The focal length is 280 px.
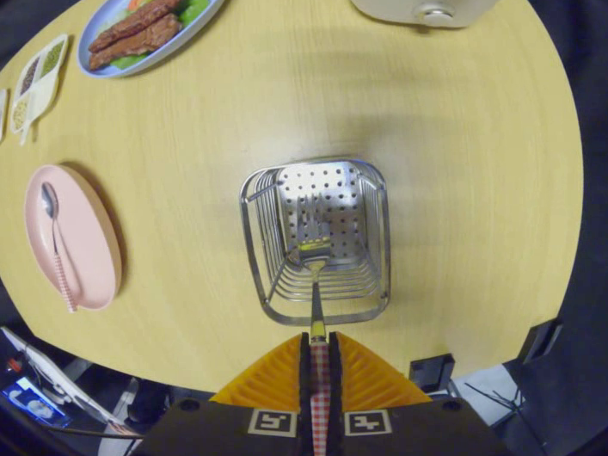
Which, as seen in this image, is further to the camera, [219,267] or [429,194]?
[219,267]

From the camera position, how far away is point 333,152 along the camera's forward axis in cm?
22.0

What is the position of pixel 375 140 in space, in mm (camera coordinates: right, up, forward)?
(58, 82, 212)

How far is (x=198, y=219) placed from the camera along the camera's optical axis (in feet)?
0.830

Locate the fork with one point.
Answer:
(316, 280)

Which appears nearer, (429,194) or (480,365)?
(429,194)

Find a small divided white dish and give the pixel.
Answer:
[40,80]

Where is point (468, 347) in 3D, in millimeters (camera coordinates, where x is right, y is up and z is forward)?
(194, -170, 261)

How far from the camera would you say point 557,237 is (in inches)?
8.34

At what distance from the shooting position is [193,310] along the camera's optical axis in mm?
282

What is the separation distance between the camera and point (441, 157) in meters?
0.208

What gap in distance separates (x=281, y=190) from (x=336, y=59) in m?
0.141

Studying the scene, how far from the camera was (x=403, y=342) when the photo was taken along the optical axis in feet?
0.866

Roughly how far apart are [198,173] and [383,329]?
253 millimetres

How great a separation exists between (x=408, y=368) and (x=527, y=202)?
253 mm

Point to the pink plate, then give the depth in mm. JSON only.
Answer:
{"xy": [89, 246], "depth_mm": 273}

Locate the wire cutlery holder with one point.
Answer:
(343, 211)

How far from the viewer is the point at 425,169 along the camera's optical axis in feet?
0.698

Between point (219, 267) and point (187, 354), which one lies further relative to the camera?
point (187, 354)

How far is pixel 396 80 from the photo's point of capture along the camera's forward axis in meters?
0.194

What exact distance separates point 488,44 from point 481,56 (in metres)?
0.024
